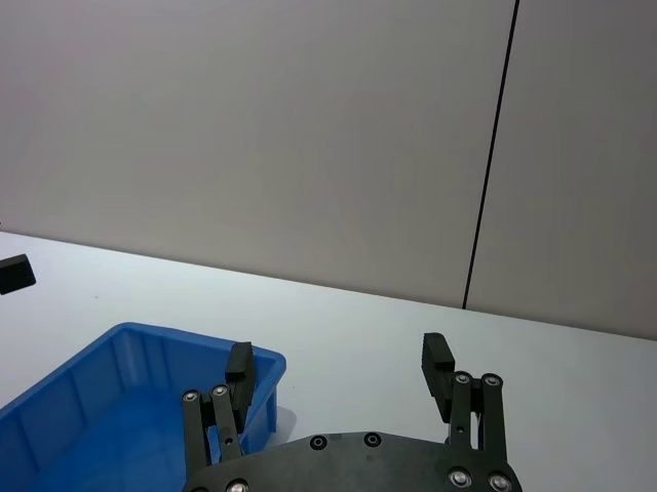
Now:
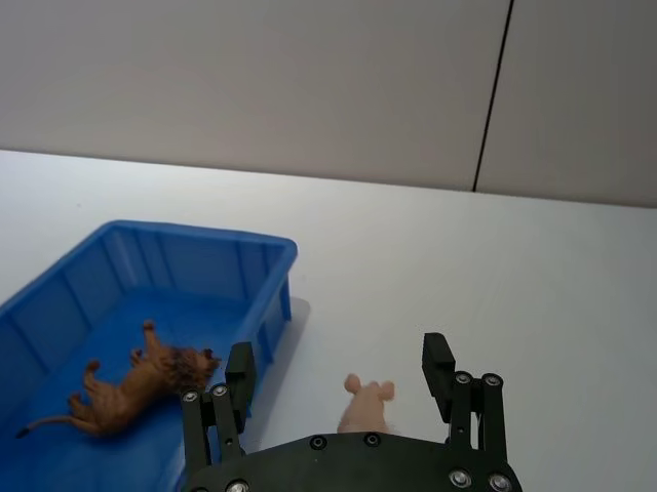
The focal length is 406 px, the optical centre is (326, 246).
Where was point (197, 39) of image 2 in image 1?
[221, 161]
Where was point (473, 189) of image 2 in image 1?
[463, 306]
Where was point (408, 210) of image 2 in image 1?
[399, 323]
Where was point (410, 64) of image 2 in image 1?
[404, 193]
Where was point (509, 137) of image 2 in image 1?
[494, 262]
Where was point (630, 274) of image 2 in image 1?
[610, 405]
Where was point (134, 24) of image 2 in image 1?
[170, 145]
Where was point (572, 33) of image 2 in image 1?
[543, 179]
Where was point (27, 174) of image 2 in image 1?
[55, 263]
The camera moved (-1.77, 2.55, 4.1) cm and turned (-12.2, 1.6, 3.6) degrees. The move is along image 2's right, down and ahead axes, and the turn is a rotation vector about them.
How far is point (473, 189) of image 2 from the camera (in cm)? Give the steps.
In image 1: (463, 306)
Lens distortion: small
Corrected for the turn = (463, 306) rotated by (12.2, -1.6, -3.6) degrees = (450, 211)
Disparity in x = 450 - 473 = -23 px
Pixels from centre = 450 - 326 = 124 px
Depth = (focal length * move right - pixels from centre * move ahead) / disparity = (406 * (-1.77) - 124 * 4.1) / (-23) = (-718.62 - 508.4) / (-23) = -1227.02 / (-23) = 53.3 cm
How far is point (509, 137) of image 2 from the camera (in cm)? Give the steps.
In image 1: (494, 262)
Lens distortion: small
Corrected for the turn = (494, 262) rotated by (12.2, -1.6, -3.6) degrees = (482, 165)
Disparity in y = 165 - 137 = 28 px
Pixels from centre = 165 - 246 = -81 px
Depth = (focal length * move down - pixels from centre * move ahead) / disparity = (406 * 2.55 - (-81) * 4.1) / 28 = (1035.3 - (-332.1)) / 28 = 1367.4 / 28 = 48.8 cm
